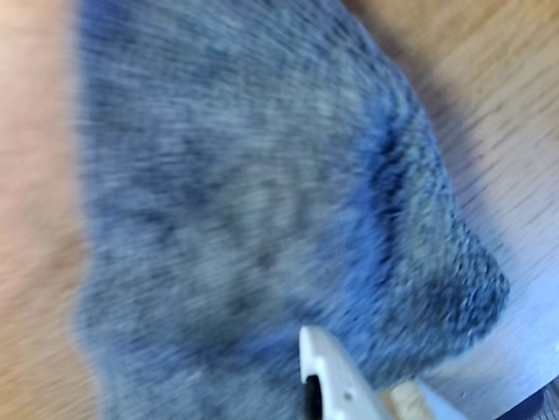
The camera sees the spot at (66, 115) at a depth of 10.0cm.
